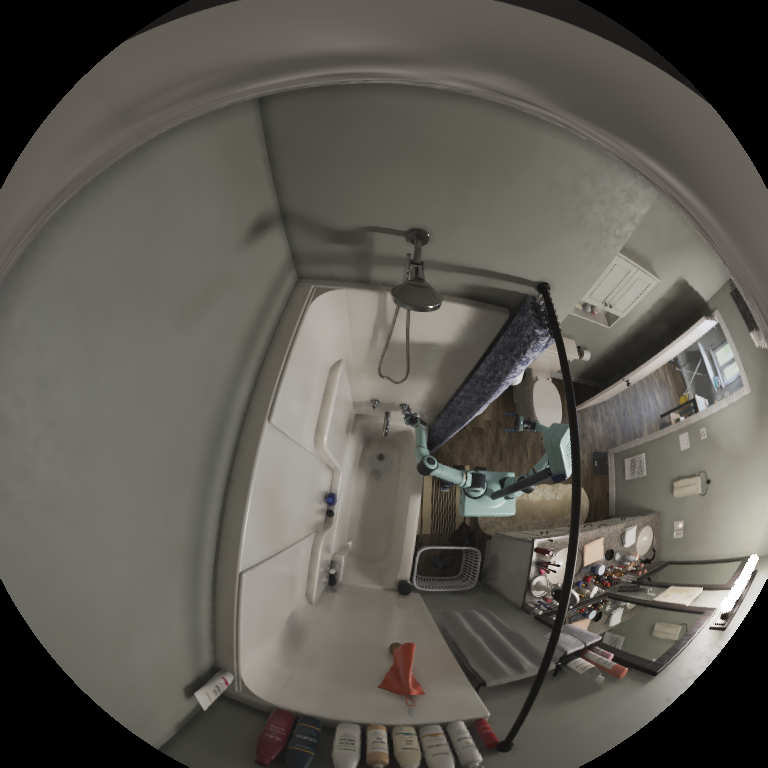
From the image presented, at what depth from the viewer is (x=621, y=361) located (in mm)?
2203

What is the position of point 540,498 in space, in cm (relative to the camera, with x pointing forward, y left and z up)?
(219.9, -164.6, -120.4)

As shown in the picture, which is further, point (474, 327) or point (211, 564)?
point (474, 327)

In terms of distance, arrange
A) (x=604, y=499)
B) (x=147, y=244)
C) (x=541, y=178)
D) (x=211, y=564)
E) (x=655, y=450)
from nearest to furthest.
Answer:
(x=147, y=244)
(x=541, y=178)
(x=211, y=564)
(x=655, y=450)
(x=604, y=499)

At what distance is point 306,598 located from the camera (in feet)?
3.426

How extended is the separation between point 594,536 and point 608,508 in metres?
1.448

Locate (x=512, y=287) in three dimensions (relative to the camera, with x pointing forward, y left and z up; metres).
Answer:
(0.745, -0.425, 0.319)

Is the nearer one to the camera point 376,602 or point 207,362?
point 207,362

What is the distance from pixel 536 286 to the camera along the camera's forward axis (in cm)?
71.3

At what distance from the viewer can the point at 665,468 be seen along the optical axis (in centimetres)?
142.4

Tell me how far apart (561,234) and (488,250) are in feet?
0.749

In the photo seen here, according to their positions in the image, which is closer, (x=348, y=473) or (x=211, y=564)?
(x=211, y=564)

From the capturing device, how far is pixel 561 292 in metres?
0.702

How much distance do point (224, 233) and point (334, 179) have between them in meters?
0.305

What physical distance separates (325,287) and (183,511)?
0.773 metres

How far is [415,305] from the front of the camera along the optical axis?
0.411 meters

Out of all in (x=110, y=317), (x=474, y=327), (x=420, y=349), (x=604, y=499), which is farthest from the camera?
(x=604, y=499)

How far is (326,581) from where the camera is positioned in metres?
1.417

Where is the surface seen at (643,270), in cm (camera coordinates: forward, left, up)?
(101.6, -179.4, 78.5)

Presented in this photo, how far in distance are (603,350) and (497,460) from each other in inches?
68.37

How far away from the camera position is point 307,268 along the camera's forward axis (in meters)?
0.802

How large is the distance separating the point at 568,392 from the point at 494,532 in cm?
216.6

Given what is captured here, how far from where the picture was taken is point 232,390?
56.4 centimetres
